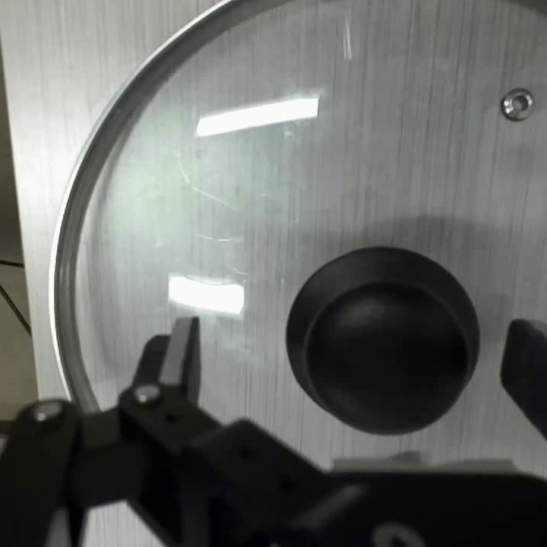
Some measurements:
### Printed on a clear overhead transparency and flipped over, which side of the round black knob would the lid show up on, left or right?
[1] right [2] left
2

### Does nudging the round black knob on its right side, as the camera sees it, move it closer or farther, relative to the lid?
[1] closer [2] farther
2

